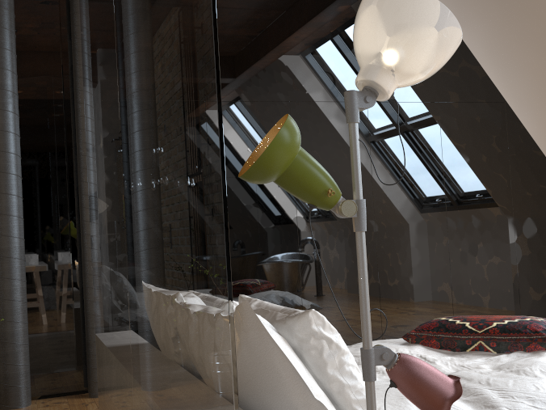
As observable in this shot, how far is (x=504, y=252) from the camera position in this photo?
6078 mm

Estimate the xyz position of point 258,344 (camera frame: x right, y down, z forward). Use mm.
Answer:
(-42, 391, 2019)

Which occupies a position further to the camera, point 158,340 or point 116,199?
point 116,199

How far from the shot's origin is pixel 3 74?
15.0 ft

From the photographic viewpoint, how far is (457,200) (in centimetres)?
595

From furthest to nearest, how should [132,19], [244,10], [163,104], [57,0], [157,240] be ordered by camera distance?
[244,10] > [57,0] > [132,19] > [157,240] > [163,104]

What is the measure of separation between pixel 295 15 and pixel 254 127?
0.95 m

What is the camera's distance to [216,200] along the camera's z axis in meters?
1.47

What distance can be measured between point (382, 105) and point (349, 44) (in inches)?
21.7

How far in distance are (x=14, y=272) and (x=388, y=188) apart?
2.90 meters

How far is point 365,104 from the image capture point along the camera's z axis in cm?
168

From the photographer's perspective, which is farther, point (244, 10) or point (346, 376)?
point (244, 10)

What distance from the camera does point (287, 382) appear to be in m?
2.03

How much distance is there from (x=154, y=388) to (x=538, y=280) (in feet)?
15.5

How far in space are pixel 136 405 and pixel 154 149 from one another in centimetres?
107

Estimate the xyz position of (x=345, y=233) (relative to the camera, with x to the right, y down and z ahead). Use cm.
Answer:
(56, 22, 560)

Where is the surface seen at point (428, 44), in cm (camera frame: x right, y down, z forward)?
(35, -36, 163)

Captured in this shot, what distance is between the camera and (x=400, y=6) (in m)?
1.62

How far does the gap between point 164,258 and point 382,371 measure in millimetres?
1436

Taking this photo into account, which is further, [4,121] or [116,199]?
[4,121]

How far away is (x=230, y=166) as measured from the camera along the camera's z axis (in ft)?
17.4

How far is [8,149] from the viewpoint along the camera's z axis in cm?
455

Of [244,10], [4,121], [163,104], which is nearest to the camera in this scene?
[163,104]
